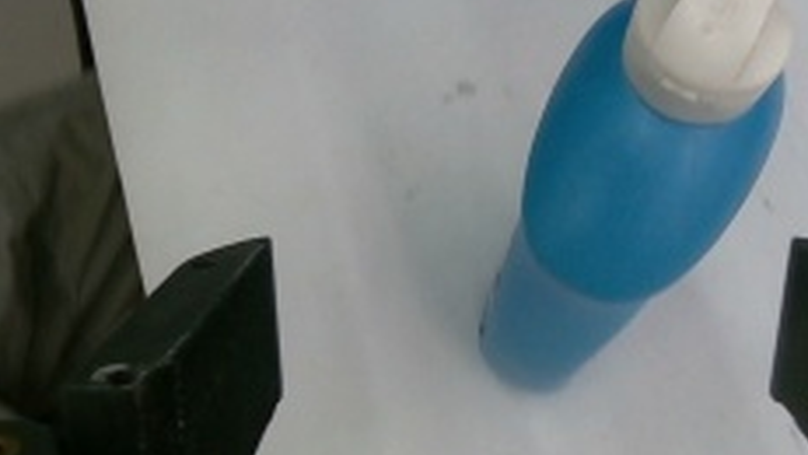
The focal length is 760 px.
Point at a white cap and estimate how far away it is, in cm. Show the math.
Position in the image: (708, 43)
Opposite edges: (631, 26), (788, 26)
Span in the image = 788 - 631 = 157 px
True span ≈ 3.0 cm
Distance from the camera = focal length · true span / span in the image = 760 · 3.0 / 157 = 14.5 cm
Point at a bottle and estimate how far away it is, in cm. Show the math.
Position in the image: (655, 131)
Opposite edges: (542, 112), (736, 209)
Span in the image = √((736 - 542)² + (209 - 112)²) = 217 px
True span ≈ 4.9 cm
Distance from the camera = focal length · true span / span in the image = 760 · 4.9 / 217 = 17.2 cm
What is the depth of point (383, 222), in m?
0.336
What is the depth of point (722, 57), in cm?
14.6
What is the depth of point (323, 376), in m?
0.311
